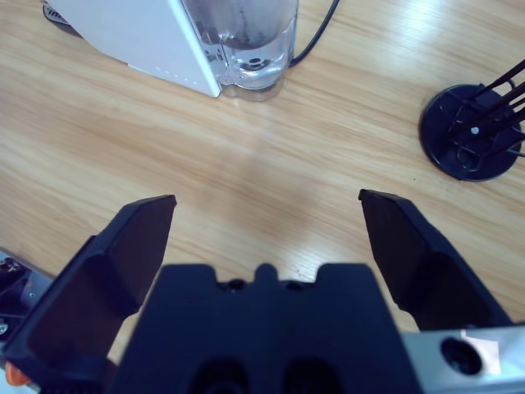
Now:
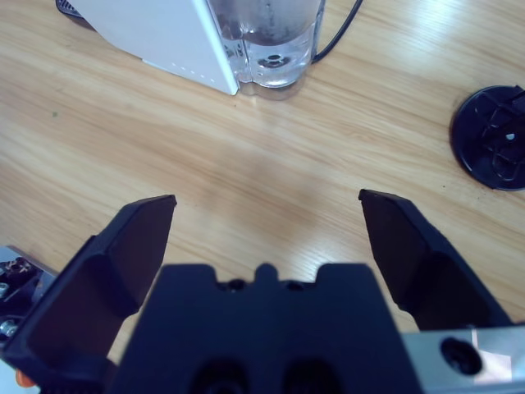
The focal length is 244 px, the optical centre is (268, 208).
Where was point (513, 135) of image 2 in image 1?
[477, 129]
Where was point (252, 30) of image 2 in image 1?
[232, 36]
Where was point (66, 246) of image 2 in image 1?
[54, 246]
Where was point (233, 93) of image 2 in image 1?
[215, 95]
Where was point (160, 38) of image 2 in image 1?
[144, 43]
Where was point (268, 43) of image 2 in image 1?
[245, 48]
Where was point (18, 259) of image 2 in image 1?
[7, 259]
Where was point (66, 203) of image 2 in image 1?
[54, 204]
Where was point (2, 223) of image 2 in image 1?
out of view
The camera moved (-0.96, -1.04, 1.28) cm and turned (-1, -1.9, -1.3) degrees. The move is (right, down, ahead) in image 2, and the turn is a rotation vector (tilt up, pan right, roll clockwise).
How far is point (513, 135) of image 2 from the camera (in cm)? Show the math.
Same point in image 1: (477, 129)
Lens distortion: too large to triangulate
Estimated depth: about 23.8 cm
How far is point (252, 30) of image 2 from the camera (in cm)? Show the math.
Same point in image 1: (232, 36)
Lens distortion: small
Without the rotation = (232, 36) rotated by (1, 1.9, 1.3) degrees = (244, 30)
Parallax in x = 244 - 252 = -8 px, too small to triangulate
Estimated depth: about 17.8 cm
